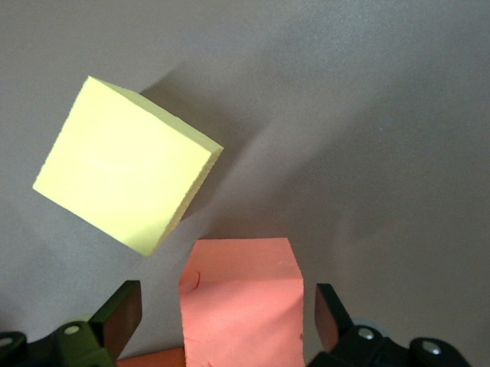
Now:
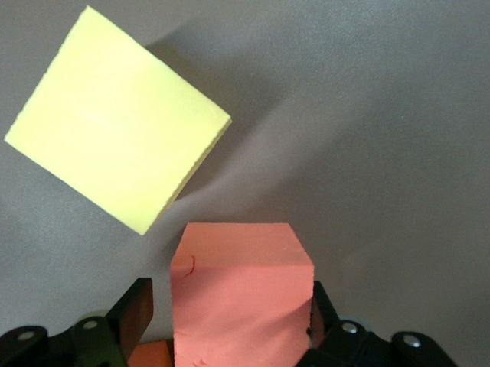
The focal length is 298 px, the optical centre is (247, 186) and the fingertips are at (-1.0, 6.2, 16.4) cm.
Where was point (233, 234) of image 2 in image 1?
[235, 250]
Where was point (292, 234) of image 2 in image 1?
[289, 248]
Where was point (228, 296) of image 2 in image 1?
[229, 306]
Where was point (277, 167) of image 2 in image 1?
[269, 185]
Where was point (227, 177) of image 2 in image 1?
[225, 197]
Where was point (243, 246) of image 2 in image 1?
[243, 262]
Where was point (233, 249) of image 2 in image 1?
[233, 265]
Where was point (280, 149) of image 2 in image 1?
[270, 168]
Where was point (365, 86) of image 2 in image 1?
[342, 104]
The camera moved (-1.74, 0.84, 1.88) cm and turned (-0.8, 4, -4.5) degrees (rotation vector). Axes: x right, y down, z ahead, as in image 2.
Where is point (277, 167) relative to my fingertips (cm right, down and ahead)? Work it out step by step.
In image 1: (269, 185)
Lens distortion: small
Without the rotation = (269, 185) rotated by (0.8, -4, 4.5) degrees = (248, 182)
Disparity in x = 248 - 277 = -29 px
Pixels from centre = 248 - 247 = 1 px
Depth = (focal length * move right - pixels from centre * move ahead) / disparity = (298 * (-1.74) - 1 * 1.88) / (-29) = (-518.52 - 1.88) / (-29) = -520.4 / (-29) = 17.9 cm
Right of the camera = (x - centre x) * depth / focal length = (277 - 247) * 17.9 / 298 = 1.8 cm
Down from the camera = (y - centre y) * depth / focal length = (167 - 186) * 17.9 / 298 = -1.1 cm
Offset = (right, down, depth) - fingertips = (1.8, -1.1, 17.9) - (-1.0, 6.2, 16.4) = (2.8, -7.3, 1.5) cm
Between the fingers? no
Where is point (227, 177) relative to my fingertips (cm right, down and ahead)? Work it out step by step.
In image 1: (225, 197)
Lens distortion: small
Without the rotation = (225, 197) rotated by (0.8, -4, 4.5) degrees = (203, 190)
Disparity in x = 203 - 227 = -24 px
Pixels from centre = 203 - 247 = -44 px
Depth = (focal length * move right - pixels from centre * move ahead) / disparity = (298 * (-1.74) - (-44) * 1.88) / (-24) = (-518.52 - (-82.72)) / (-24) = -435.8 / (-24) = 18.2 cm
Right of the camera = (x - centre x) * depth / focal length = (227 - 247) * 18.2 / 298 = -1.2 cm
Down from the camera = (y - centre y) * depth / focal length = (177 - 186) * 18.2 / 298 = -0.5 cm
Offset = (right, down, depth) - fingertips = (-1.2, -0.5, 18.2) - (-1.0, 6.2, 16.4) = (-0.2, -6.7, 1.8) cm
Between the fingers? no
